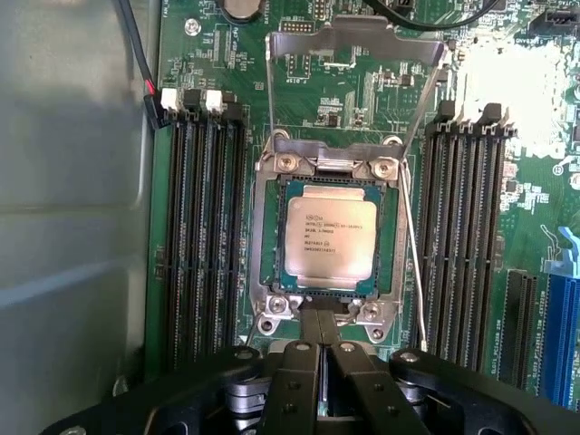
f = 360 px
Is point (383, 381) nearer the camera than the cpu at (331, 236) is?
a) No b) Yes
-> b)
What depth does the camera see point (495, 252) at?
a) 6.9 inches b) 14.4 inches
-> a)
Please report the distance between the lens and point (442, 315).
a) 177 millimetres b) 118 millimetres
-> a)
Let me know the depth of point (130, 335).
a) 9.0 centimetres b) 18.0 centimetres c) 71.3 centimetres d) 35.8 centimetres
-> b)
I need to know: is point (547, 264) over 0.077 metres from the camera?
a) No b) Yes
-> b)
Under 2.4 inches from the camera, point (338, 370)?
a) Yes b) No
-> b)
